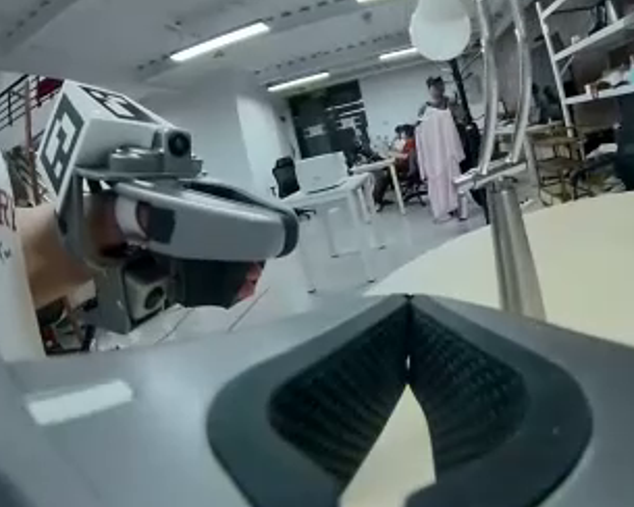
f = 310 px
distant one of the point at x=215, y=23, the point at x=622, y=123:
The point at x=215, y=23
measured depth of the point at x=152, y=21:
276 cm
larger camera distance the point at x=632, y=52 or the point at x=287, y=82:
The point at x=287, y=82
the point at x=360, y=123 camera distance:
430 cm
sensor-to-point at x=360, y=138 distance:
413 cm
